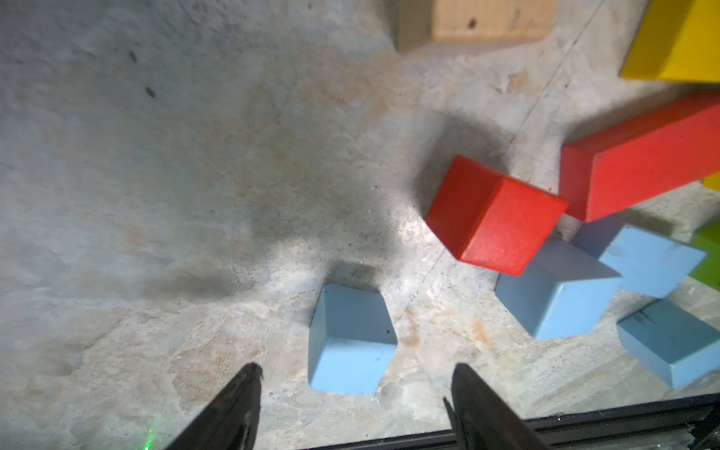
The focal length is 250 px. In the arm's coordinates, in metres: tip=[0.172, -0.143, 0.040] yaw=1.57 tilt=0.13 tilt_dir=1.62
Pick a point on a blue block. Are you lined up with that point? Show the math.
Blue block: at (353, 339)
Going straight down, the gripper lands at: (354, 361)
Error right in the picture ≈ 0.000 m
Error up in the picture ≈ 0.010 m
Picture right, in the arm's axes = (cos(yaw), sin(yaw)) = (cos(1.57), sin(1.57)) = (0.001, 1.000)
Picture up, in the arm's axes = (-sin(yaw), cos(yaw)) = (-1.000, 0.001)
Move = error right × picture right + error up × picture up = 0.000 × (0.001, 1.000) + 0.010 × (-1.000, 0.001) = (-0.010, 0.000) m
Target = tip + move = (0.172, -0.143) + (-0.010, 0.000) = (0.162, -0.143) m
Distance to move = √((-0.010)² + 0.000²) = 0.010 m
Lined up (within 0.02 m)? 0.010 < 0.02, so yes
